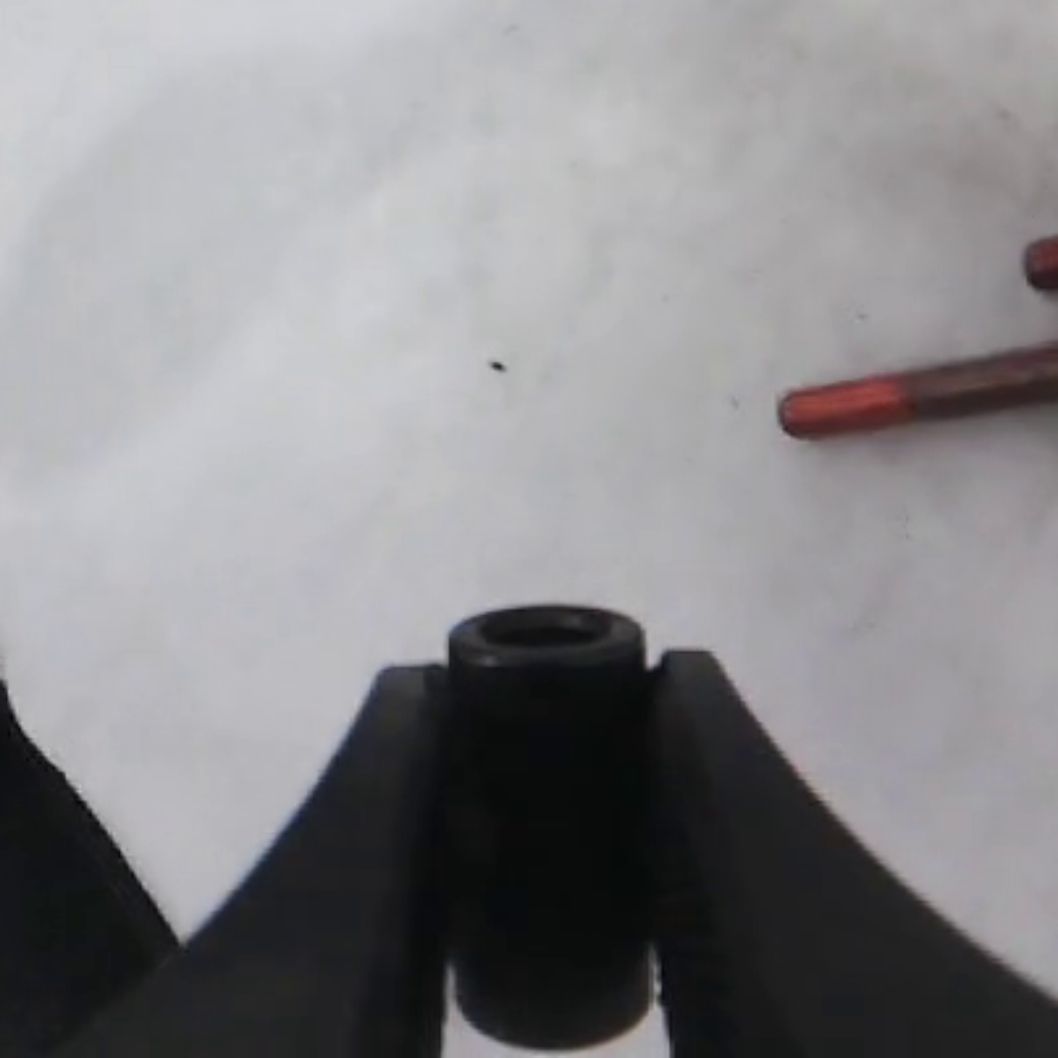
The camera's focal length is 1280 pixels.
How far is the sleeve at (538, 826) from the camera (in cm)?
10.4
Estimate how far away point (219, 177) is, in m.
0.396
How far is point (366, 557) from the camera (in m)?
0.312
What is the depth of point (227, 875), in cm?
30.7
